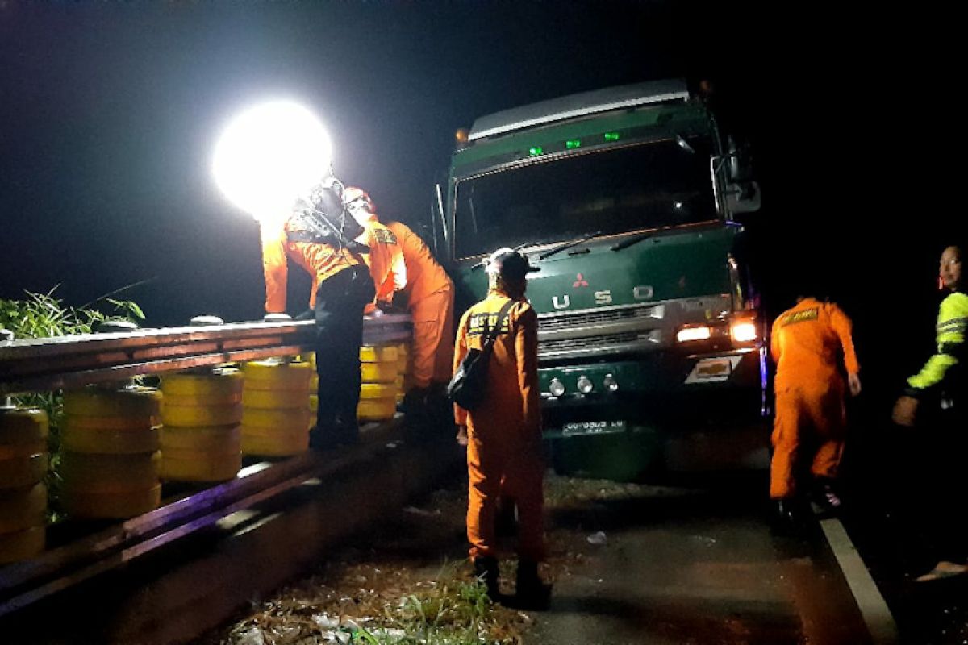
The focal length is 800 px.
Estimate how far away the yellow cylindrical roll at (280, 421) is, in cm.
456.2
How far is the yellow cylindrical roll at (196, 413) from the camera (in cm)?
385.2
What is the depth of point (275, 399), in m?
4.527
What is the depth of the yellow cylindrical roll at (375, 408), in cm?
596.5
